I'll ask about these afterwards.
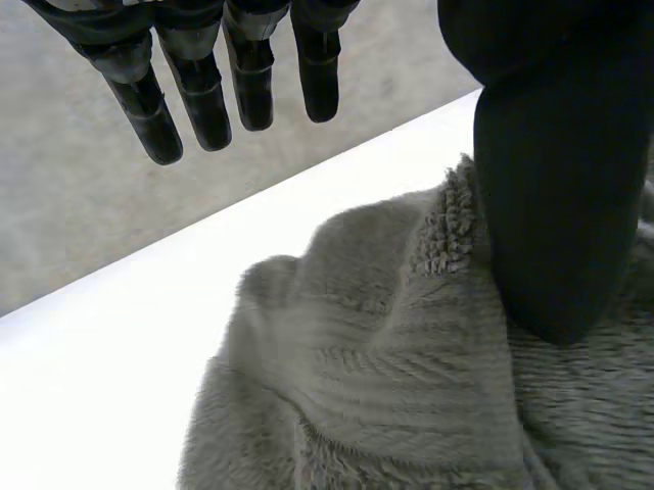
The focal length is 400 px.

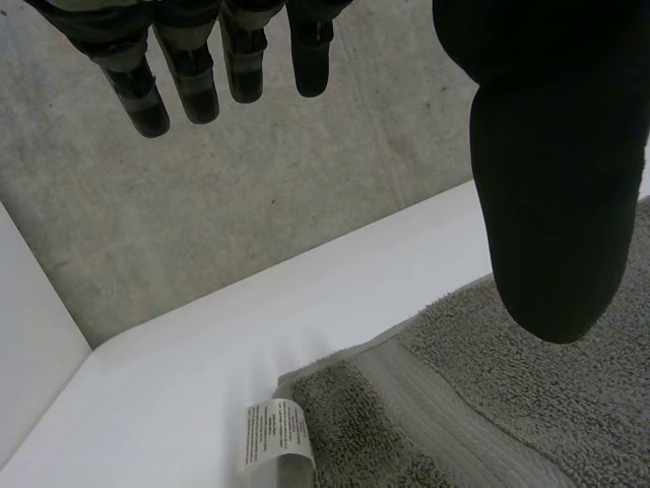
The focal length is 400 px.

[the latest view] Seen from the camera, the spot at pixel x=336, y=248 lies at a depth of 63 centimetres.
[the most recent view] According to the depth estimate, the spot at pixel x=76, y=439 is 36 centimetres from the camera.
